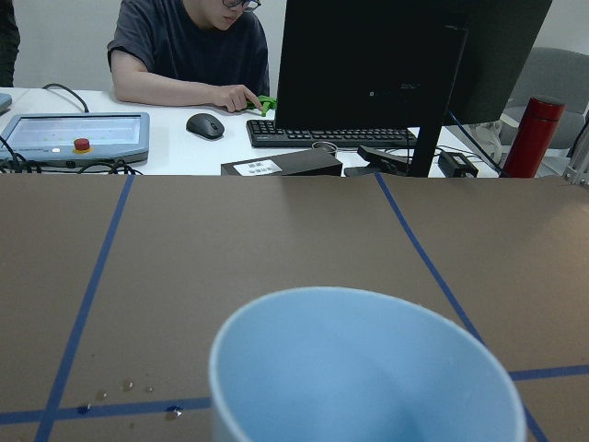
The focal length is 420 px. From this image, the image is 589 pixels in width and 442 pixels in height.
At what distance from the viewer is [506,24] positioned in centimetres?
78.9

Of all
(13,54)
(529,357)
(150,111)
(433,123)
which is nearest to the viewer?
(529,357)

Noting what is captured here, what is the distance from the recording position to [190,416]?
347 millimetres

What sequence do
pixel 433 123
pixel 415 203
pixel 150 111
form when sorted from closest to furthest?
pixel 415 203 < pixel 433 123 < pixel 150 111

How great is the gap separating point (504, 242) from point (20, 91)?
1244 mm

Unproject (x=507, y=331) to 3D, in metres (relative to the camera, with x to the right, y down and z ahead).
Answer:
(0.230, 0.122, 0.458)

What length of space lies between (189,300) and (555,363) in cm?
38.3

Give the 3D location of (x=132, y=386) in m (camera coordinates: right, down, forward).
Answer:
(-0.140, 0.143, 0.365)

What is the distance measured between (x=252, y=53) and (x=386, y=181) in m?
0.792

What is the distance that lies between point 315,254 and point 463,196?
31.0 centimetres

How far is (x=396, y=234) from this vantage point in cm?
59.1

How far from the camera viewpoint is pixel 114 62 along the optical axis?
45.31 inches

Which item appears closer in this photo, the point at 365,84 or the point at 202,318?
the point at 202,318

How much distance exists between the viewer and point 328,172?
0.824m

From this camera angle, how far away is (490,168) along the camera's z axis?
0.997 meters

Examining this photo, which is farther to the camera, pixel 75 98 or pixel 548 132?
pixel 75 98

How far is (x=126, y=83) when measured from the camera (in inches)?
44.76

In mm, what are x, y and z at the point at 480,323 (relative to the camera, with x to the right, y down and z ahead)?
(204, 114, 465)

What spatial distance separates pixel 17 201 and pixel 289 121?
0.443 m

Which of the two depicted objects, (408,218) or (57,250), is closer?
(57,250)

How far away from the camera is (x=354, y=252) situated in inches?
21.58

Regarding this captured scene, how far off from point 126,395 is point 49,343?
0.098 metres

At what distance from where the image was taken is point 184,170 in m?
0.893
